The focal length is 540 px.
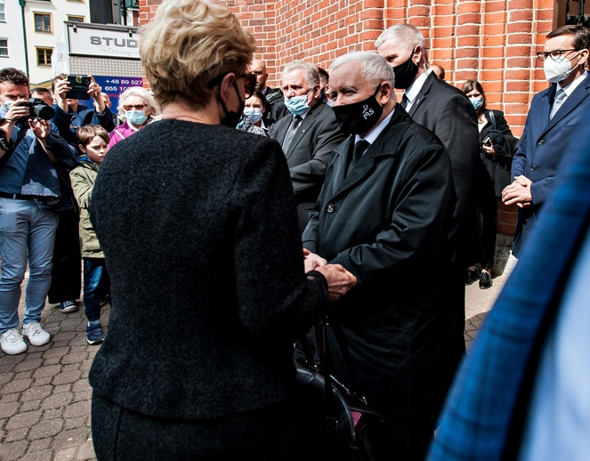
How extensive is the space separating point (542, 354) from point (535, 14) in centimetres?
548

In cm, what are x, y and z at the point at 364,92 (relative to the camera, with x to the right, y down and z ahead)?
(31, -61, 240)

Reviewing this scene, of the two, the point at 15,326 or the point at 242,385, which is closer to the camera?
the point at 242,385

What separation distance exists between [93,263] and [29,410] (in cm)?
146

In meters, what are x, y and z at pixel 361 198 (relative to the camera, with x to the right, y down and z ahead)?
(0.28, -0.14, 2.28)

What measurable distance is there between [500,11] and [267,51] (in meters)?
3.75

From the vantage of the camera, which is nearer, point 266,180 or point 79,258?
point 266,180

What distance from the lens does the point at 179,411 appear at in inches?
48.4

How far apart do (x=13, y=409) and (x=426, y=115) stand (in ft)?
11.0

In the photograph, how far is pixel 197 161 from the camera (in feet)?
4.09

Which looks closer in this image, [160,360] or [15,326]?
[160,360]

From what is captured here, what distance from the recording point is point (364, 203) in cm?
226

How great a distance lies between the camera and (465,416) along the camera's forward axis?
0.52 metres

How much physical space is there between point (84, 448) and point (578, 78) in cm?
401

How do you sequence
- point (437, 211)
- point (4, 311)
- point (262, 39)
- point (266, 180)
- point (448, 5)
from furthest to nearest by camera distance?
point (262, 39)
point (448, 5)
point (4, 311)
point (437, 211)
point (266, 180)

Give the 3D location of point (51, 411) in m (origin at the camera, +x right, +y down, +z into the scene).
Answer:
(-1.64, 1.22, 3.58)

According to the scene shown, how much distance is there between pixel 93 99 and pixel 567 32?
15.7 ft

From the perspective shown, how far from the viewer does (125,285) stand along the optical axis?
1.32 m

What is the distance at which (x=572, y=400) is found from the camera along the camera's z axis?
44 centimetres

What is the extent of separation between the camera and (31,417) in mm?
3496

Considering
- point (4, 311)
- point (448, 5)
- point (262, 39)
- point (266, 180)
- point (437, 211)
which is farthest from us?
point (262, 39)

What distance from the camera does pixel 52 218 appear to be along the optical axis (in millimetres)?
4555

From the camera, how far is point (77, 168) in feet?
15.6
